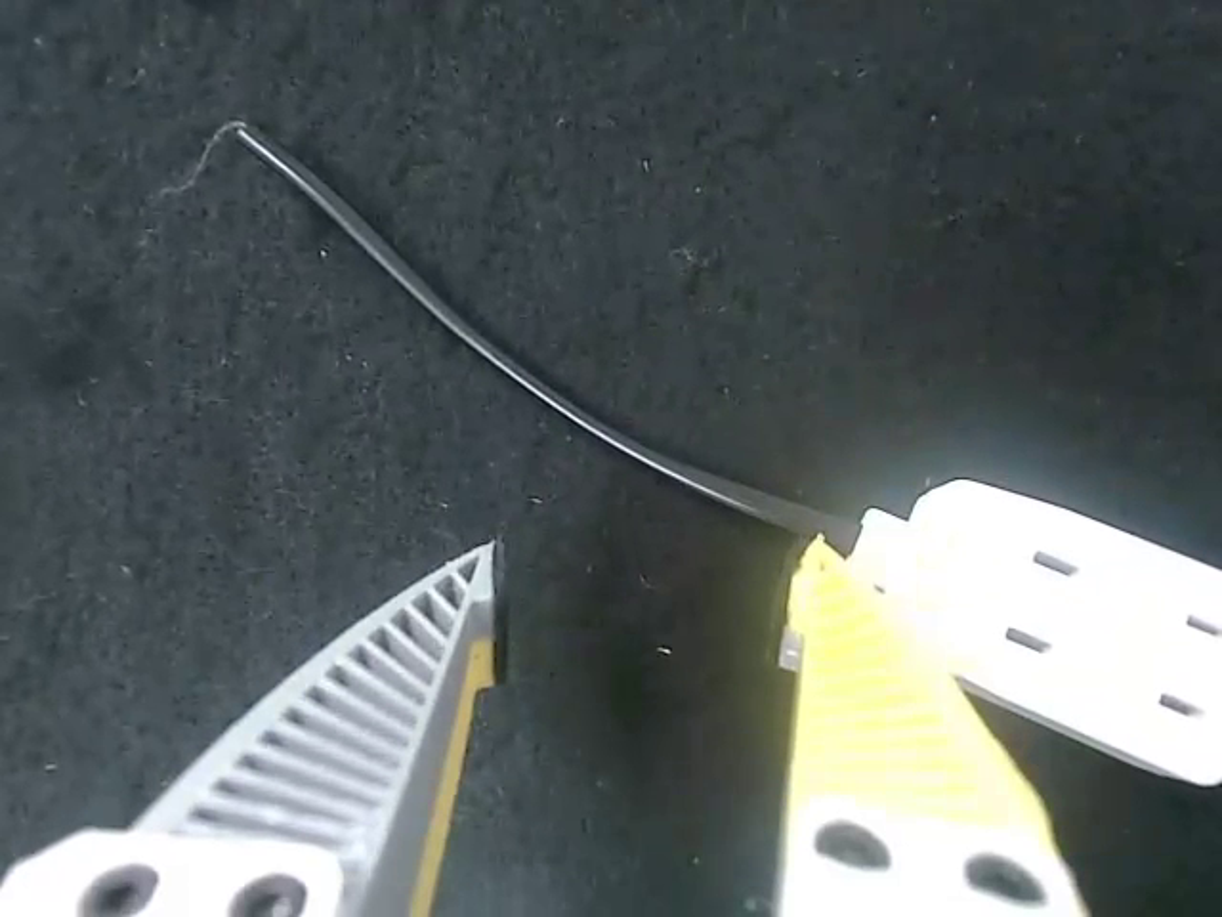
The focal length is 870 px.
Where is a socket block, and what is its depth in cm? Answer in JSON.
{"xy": [1070, 623], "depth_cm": 12.1}
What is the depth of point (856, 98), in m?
0.158
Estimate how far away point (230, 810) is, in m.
0.078
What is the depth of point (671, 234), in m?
0.156
